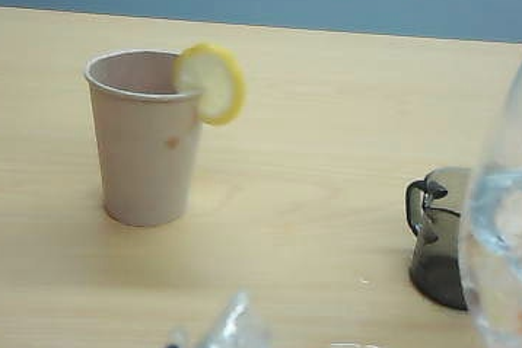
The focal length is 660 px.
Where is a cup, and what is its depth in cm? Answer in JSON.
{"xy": [147, 127], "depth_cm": 37.0}
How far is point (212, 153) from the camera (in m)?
0.501
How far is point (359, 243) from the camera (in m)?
0.414
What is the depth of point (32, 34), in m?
0.697
